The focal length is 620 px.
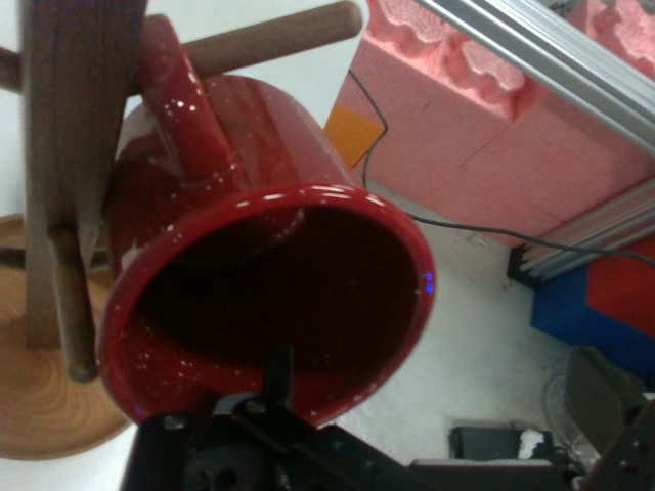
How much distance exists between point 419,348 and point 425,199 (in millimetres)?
301

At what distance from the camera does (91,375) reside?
172 mm

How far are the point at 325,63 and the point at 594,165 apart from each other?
652mm

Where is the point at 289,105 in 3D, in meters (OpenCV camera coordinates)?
(-0.013, -0.047, 0.208)

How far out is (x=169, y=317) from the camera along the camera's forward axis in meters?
0.236

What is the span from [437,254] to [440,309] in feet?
0.380

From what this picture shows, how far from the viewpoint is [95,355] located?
17.5cm

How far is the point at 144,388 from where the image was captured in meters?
0.186

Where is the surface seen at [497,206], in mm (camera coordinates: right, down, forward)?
(329, -75, 1204)

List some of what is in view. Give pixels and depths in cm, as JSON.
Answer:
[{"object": "wooden mug tree", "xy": [64, 193], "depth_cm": 18.9}]

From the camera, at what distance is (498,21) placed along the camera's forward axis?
2.597 ft

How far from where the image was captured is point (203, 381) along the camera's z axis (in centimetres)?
21.8

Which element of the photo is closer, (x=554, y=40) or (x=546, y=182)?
(x=554, y=40)

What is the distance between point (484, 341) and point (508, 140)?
1.336 ft

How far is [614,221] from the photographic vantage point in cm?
107.3

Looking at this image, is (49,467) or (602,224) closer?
(49,467)

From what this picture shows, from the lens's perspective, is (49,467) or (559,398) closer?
(49,467)

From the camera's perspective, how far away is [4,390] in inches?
14.20
